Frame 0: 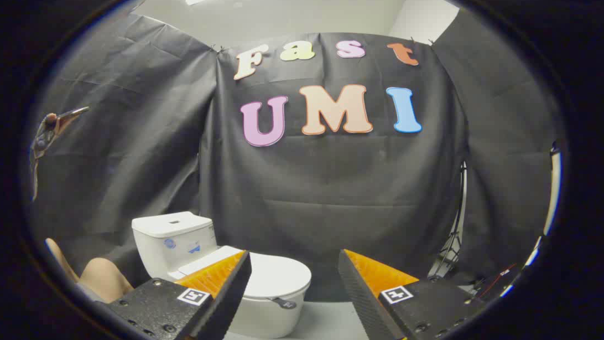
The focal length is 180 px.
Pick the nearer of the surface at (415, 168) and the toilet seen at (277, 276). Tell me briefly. Pretty sure it's the toilet seen at (277, 276).
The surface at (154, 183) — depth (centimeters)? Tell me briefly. Estimated at 66.3 cm.
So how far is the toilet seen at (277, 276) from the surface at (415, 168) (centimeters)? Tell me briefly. Around 81.2 cm.
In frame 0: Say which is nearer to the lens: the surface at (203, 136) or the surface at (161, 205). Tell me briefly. The surface at (161, 205) is nearer.
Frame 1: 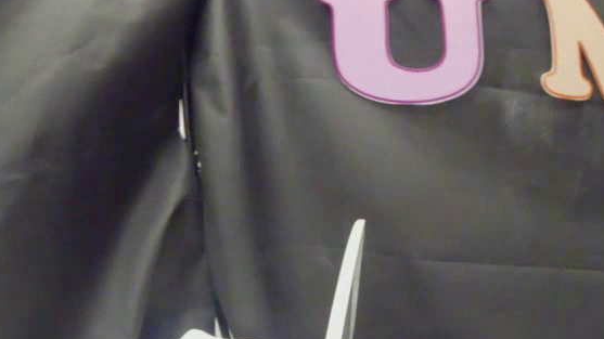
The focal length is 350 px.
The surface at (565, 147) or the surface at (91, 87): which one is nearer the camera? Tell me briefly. It looks like the surface at (91, 87) is nearer.
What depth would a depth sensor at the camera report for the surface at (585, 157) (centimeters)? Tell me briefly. I'd say 51.4 cm.
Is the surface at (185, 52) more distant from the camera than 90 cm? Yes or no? no
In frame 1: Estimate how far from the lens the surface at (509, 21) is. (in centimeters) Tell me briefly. Its depth is about 53.9 cm.
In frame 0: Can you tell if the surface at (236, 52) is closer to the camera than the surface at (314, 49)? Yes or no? no
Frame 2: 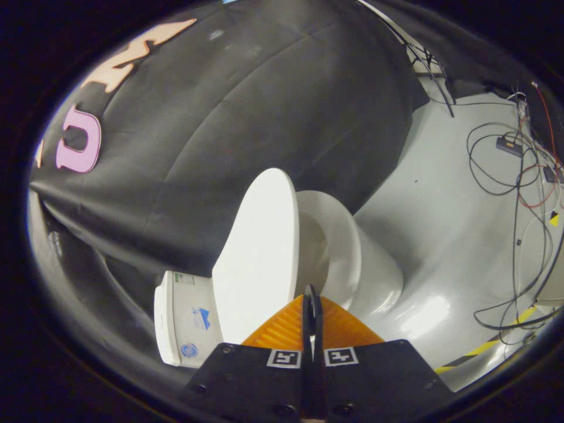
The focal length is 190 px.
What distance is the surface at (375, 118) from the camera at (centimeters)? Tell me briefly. 47.1 cm or so.
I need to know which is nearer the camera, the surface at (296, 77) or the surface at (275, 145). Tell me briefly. I'd say the surface at (296, 77).
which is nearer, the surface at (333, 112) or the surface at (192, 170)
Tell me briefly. I'd say the surface at (333, 112).
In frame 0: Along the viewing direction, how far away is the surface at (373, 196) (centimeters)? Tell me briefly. About 78.8 cm.
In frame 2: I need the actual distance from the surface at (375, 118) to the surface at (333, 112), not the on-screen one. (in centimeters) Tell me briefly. Roughly 14.8 cm.
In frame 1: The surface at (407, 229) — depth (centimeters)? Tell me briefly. Maybe 62.4 cm.
